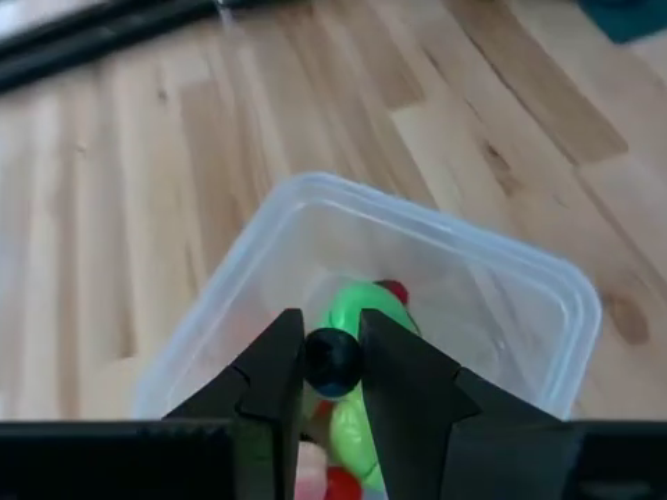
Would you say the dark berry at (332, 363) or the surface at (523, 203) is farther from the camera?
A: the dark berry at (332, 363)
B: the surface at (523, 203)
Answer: B
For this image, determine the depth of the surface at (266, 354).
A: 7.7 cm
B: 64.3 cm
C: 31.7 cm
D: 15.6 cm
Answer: A
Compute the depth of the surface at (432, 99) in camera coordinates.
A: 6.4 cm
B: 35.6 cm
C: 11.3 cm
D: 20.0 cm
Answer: B
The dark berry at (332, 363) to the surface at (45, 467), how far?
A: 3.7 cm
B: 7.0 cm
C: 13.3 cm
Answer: B
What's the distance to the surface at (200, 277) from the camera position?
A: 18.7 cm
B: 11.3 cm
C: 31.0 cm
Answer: C
